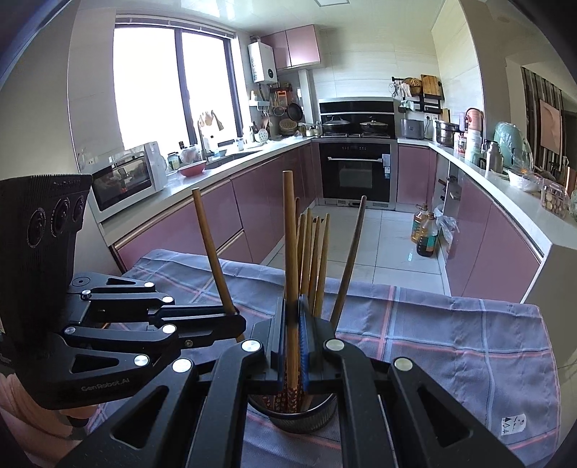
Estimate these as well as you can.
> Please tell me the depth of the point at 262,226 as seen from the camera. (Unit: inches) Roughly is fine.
60 in
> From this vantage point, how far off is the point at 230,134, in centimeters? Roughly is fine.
203 cm
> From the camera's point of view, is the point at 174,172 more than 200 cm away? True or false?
False
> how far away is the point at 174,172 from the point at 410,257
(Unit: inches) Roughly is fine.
68 in
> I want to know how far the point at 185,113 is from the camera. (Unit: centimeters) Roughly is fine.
143 cm
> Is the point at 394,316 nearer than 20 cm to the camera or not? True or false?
False
